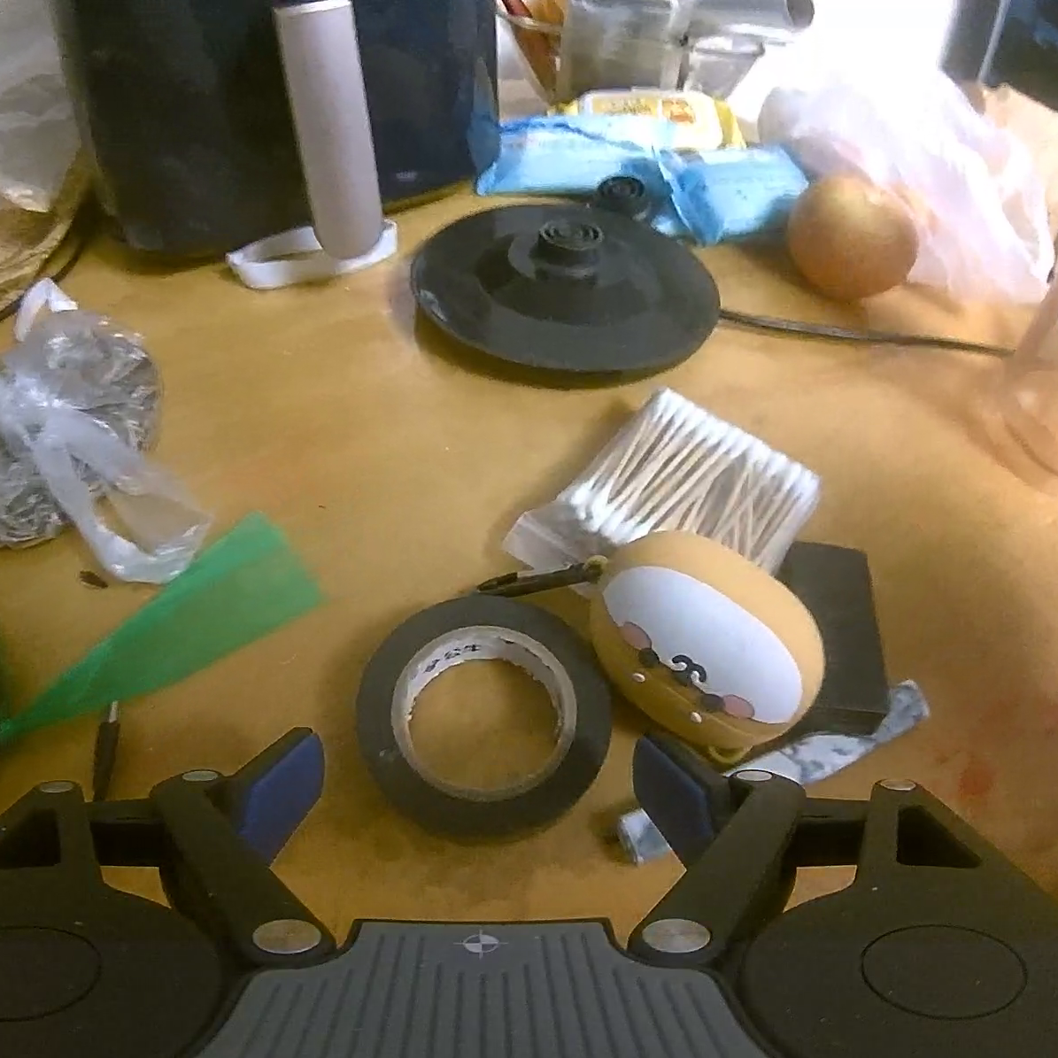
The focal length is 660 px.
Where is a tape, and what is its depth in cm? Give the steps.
Pixel: (452, 633)
Endpoints: (361, 749), (606, 683)
Size in pixels = sqrt((606 - 361)^2 + (749 - 683)^2) = 254 px
True size ≈ 7.2 cm
Depth = focal length * true size / size in pixels = 660 * 7.2 / 254 = 18.7 cm
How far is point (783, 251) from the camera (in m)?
0.34
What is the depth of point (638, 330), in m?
0.27
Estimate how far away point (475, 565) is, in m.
0.23
